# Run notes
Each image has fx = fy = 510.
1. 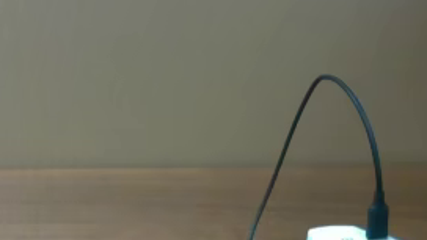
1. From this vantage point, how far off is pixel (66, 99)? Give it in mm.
609
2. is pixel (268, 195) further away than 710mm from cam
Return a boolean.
False
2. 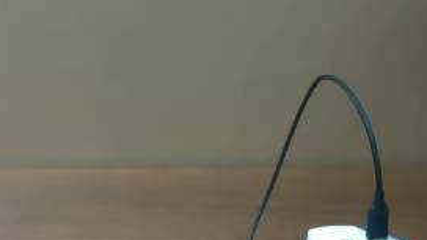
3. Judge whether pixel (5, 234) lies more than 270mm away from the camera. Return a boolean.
True
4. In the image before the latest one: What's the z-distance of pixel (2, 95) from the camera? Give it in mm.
607
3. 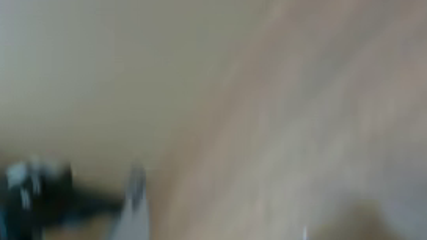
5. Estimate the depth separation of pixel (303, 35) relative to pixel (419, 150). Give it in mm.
233
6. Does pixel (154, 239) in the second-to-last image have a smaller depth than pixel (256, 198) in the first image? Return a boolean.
True
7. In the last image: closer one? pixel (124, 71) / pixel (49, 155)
pixel (124, 71)
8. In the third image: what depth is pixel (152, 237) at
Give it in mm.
824
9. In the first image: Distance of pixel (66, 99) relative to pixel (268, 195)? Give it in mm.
265
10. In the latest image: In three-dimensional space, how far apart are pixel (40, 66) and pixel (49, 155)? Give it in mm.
274
